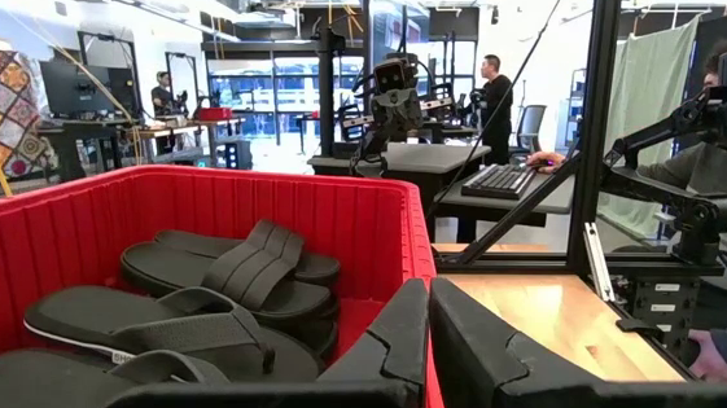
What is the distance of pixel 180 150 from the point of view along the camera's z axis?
493.0cm

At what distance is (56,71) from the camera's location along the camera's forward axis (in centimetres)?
354.3

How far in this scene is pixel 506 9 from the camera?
17.716 ft

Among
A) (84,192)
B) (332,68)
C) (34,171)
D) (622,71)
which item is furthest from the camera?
(34,171)

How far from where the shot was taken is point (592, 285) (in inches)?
28.99

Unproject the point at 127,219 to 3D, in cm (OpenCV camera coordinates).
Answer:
(-33.2, 2.2, 60.7)

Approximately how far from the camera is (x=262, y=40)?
5.955 meters

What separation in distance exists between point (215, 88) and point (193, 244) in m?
5.801

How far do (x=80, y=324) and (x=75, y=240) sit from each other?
0.169m

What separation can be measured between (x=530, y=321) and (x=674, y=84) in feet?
11.721

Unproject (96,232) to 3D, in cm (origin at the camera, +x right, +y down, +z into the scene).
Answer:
(-33.9, 3.7, 54.7)

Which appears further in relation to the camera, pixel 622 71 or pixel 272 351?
pixel 622 71

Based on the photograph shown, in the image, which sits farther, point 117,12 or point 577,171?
point 117,12

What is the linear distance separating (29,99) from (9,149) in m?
0.619

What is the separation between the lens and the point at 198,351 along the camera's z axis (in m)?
0.356

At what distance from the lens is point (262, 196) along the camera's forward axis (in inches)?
24.76

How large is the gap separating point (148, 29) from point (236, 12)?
111.1 centimetres

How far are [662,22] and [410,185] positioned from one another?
5.485 metres

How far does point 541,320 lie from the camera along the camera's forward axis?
622 mm

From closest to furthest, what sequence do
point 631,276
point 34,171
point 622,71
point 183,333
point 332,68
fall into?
point 183,333 < point 631,276 < point 332,68 < point 622,71 < point 34,171

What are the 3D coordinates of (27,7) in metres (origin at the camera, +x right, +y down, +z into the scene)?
(-3.727, -2.189, 4.915)

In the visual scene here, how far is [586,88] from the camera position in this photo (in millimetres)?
720
